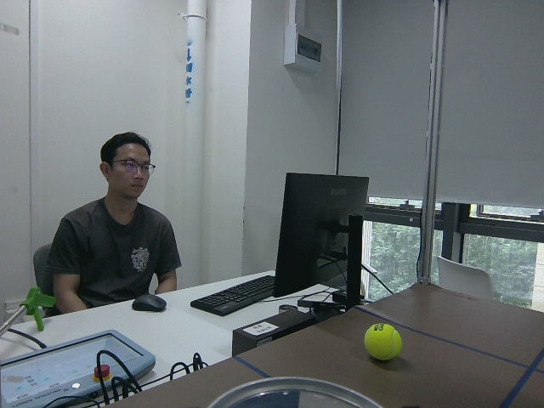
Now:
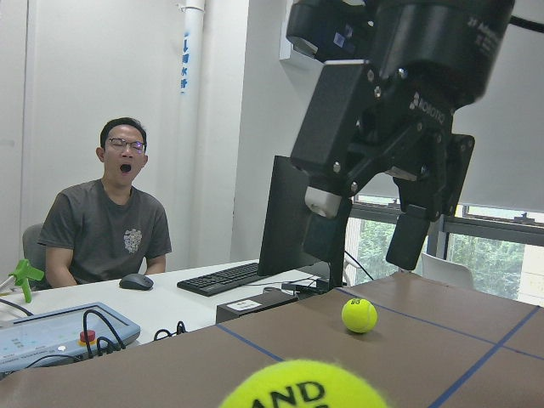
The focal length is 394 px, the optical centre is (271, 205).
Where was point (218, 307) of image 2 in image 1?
[234, 332]
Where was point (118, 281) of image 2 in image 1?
[130, 303]
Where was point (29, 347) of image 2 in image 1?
[42, 385]
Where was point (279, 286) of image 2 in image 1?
[295, 302]
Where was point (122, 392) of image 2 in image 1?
out of view
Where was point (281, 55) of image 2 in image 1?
[286, 60]
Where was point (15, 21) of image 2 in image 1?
[17, 39]
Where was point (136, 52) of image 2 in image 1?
[139, 63]
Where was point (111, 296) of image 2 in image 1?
[124, 320]
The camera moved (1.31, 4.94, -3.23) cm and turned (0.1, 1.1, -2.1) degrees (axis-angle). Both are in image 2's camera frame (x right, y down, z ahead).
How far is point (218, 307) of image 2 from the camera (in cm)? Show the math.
In image 1: (234, 332)
Lens distortion: small
Corrected for the turn = (234, 332) rotated by (-0.1, -1.1, 2.1) degrees = (222, 331)
Disparity in y = 331 - 307 = 24 px
Pixels from centre = 331 - 205 = 126 px
Depth = (focal length · move down - pixels from centre · move ahead) / disparity = (394 · 4.94 - 126 · (-3.23)) / 24 = (1946.36 - (-406.98)) / 24 = 2353.34 / 24 = 98.1 cm
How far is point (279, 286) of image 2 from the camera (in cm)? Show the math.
In image 1: (295, 302)
Lens distortion: small
Corrected for the turn = (295, 302) rotated by (-0.1, -1.1, 2.1) degrees = (284, 303)
Disparity in y = 303 - 286 = 17 px
Pixels from centre = 303 - 205 = 98 px
Depth = (focal length · move down - pixels from centre · move ahead) / disparity = (394 · 4.94 - 98 · (-3.23)) / 17 = (1946.36 - (-316.54)) / 17 = 2262.9 / 17 = 133.1 cm
